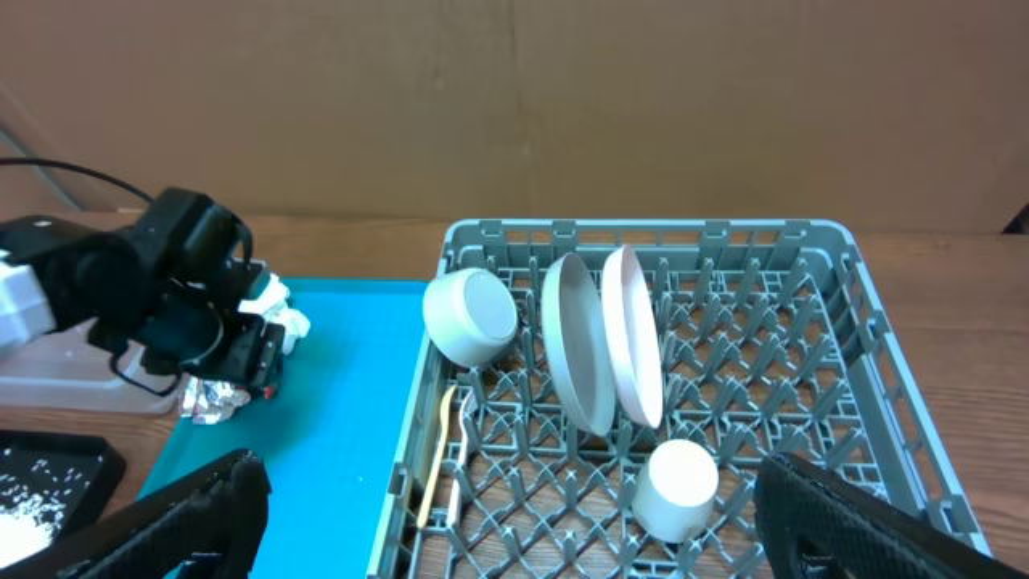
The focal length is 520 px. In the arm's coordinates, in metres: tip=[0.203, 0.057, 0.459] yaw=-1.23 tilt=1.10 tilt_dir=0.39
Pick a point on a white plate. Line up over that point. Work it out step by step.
White plate: pixel (587, 409)
Where the gripper would land: below the picture
Offset right in the picture: about 0.039 m
Offset up in the picture: about 0.182 m
Picture right, in the arm's axes = (cos(yaw), sin(yaw)) = (cos(-1.23), sin(-1.23)) = (0.334, -0.942)
Picture up, in the arm's axes = (-sin(yaw), cos(yaw)) = (0.942, 0.334)
Move = offset right * picture right + offset up * picture up = 0.039 * (0.334, -0.942) + 0.182 * (0.942, 0.334) = (0.184, 0.024) m
New position = tip + move = (0.203, 0.057) + (0.184, 0.024) = (0.387, 0.081) m
Length of the move = sqrt(0.184^2 + 0.024^2) = 0.186 m
Lined up before moving (within 0.02 m)? 0.186 >= 0.02, so no
